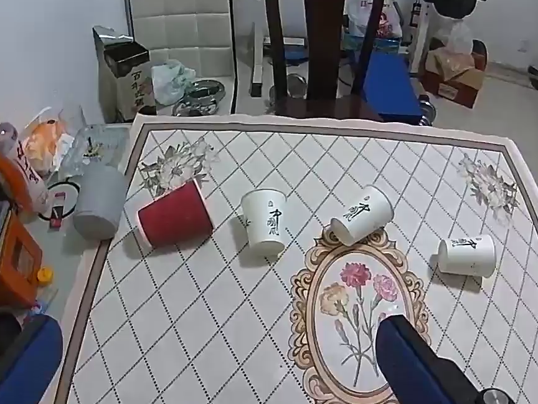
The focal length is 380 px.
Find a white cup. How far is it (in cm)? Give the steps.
Pixel: (265, 219)
Endpoints: (262, 189), (265, 258)
Apparent span = sqrt((265 - 262)^2 + (258 - 189)^2) = 69 px
Actual span ≈ 10.7 cm
Distance from the camera = focal length * actual span / apparent span = 380 * 10.7 / 69 = 58.9 cm
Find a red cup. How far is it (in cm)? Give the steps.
Pixel: (175, 214)
Endpoints: (142, 232), (205, 207)
Apparent span = sqrt((205 - 142)^2 + (232 - 207)^2) = 68 px
Actual span ≈ 10.5 cm
Distance from the camera = focal length * actual span / apparent span = 380 * 10.5 / 68 = 58.7 cm
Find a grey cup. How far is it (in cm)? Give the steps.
Pixel: (98, 202)
Endpoints: (89, 242), (109, 164)
Apparent span = sqrt((109 - 89)^2 + (242 - 164)^2) = 81 px
Actual span ≈ 14.1 cm
Distance from the camera = focal length * actual span / apparent span = 380 * 14.1 / 81 = 66.1 cm
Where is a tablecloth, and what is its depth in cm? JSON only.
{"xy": [213, 343], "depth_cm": 51.8}
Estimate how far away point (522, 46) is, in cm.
204.7
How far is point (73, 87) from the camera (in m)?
1.034
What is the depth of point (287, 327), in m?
0.522
